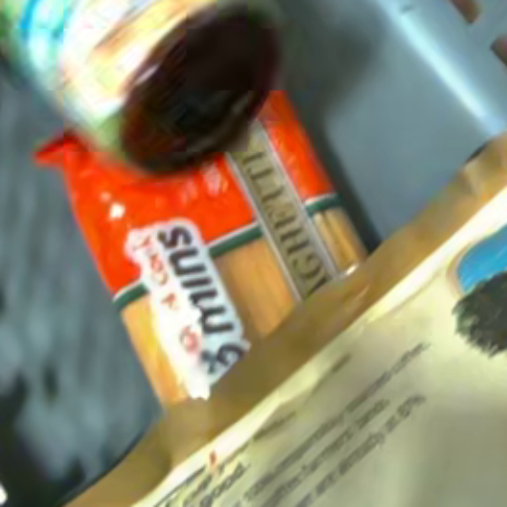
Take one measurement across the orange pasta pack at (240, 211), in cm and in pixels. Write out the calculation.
Physical span ≈ 8.7 cm
Opposite edges: (104, 281), (321, 170)
Span in pixels = √((321 - 104)² + (281 - 170)²) = 244 px
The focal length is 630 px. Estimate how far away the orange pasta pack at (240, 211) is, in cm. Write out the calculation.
Distance = focal length · physical span / span in pixels = 630 · 8.7 / 244 = 22.5 cm
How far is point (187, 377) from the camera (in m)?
0.205
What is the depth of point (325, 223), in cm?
22.8
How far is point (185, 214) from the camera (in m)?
0.214
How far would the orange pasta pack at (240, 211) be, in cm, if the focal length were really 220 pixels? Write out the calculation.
Distance = focal length · physical span / span in pixels = 220 · 8.7 / 244 = 7.8 cm
